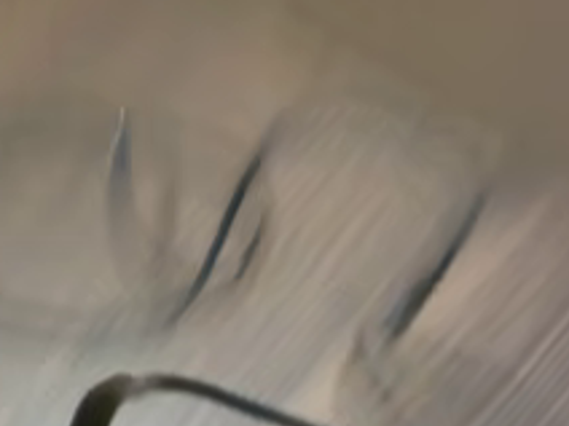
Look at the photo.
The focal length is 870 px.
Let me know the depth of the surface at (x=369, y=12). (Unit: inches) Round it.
20

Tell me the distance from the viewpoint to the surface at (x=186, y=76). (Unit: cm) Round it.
57

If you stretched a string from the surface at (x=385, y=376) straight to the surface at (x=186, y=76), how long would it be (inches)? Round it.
9

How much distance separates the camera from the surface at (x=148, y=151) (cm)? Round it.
55

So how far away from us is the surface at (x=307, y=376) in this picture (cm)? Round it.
49

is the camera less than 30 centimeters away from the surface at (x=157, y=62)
no

